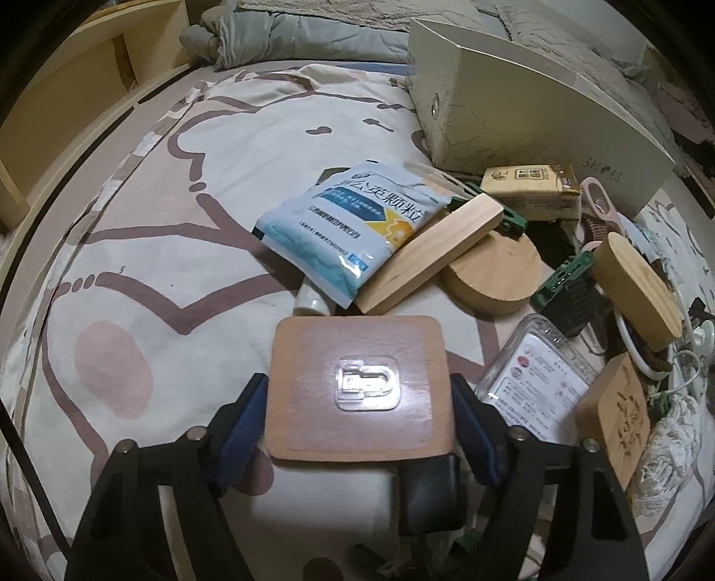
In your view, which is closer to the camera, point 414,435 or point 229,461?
point 229,461

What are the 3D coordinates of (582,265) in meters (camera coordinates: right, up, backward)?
(0.141, 0.025, -0.125)

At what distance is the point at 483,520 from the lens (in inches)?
3.31

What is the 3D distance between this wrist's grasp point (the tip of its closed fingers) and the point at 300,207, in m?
0.090

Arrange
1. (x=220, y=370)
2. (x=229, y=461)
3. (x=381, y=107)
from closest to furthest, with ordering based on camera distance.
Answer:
(x=229, y=461) → (x=220, y=370) → (x=381, y=107)

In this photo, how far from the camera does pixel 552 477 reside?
0.182ft

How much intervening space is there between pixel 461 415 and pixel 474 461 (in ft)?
0.063

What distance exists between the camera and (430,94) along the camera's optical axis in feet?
0.637

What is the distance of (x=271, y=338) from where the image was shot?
12.6cm

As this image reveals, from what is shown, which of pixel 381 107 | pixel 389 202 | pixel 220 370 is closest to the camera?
pixel 220 370

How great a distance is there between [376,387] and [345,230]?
0.072m

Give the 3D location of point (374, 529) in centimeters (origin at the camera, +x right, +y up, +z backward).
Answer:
(0.8, -9.1, -8.4)

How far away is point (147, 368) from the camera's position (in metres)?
0.106

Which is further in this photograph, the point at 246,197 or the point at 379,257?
the point at 246,197

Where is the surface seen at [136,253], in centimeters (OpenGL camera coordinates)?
(-13.9, 3.4, -13.3)

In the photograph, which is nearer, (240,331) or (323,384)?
(323,384)

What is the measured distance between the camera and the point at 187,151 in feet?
0.635

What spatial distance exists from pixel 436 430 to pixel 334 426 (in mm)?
39

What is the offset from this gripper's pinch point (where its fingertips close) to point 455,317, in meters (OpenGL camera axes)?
(0.053, 0.029, -0.007)

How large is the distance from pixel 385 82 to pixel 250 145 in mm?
250

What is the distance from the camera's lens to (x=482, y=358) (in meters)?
0.127

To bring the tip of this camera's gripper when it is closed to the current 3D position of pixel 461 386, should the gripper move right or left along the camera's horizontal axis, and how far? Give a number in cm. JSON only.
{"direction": "right", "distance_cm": 4.2}

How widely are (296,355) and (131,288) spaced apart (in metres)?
0.112

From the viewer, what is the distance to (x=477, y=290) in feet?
0.426

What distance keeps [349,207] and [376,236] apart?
0.91 inches

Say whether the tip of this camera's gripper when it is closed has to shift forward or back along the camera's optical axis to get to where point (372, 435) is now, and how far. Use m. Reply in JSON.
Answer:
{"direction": "back", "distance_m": 0.038}

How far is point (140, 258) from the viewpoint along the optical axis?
13.1 centimetres
